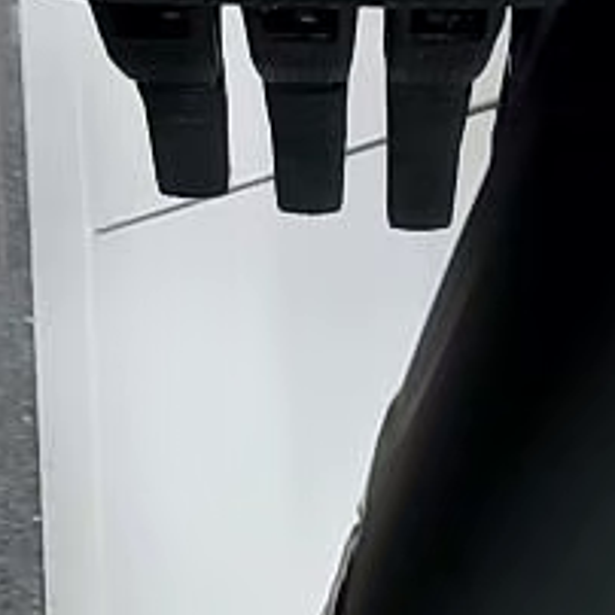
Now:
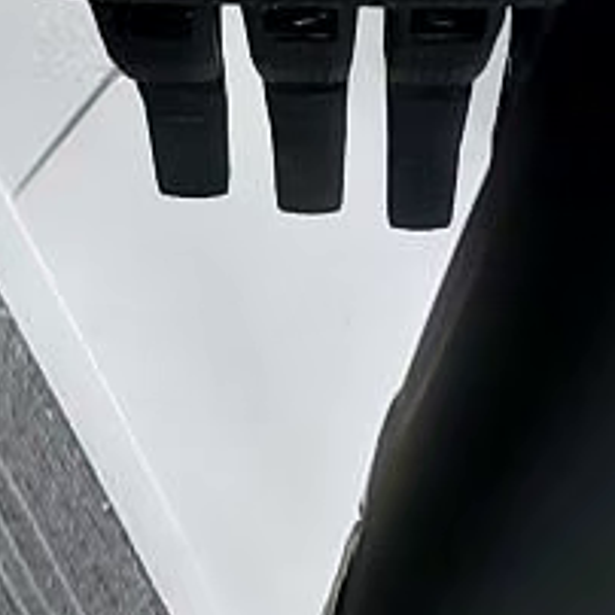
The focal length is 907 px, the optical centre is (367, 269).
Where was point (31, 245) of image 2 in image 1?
[88, 276]
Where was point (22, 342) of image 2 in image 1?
[32, 349]
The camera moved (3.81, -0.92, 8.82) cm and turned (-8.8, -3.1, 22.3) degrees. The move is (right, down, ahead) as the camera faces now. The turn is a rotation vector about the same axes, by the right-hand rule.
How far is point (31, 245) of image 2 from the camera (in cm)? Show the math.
Match in image 1: (88, 276)
Lens distortion: small
Without the rotation = (88, 276) rotated by (8.8, 3.1, -22.3) degrees = (136, 235)
Disparity in x = 136 - 31 = 105 px
Pixels from centre = 136 - 367 = -231 px
Depth = (focal length × move right - pixels from centre × move ahead) / disparity = (907 × 3.81 - (-231) × 8.82) / 105 = (3455.67 - (-2037.42)) / 105 = 5493.09 / 105 = 52.3 cm
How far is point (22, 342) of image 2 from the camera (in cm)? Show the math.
Match in image 1: (32, 349)
Lens distortion: small
Without the rotation = (32, 349) rotated by (8.8, 3.1, -22.3) degrees = (116, 321)
Disparity in x = 116 - 22 = 94 px
Pixels from centre = 116 - 367 = -251 px
Depth = (focal length × move right - pixels from centre × move ahead) / disparity = (907 × 3.81 - (-251) × 8.82) / 94 = (3455.67 - (-2213.82)) / 94 = 5669.49 / 94 = 60.3 cm
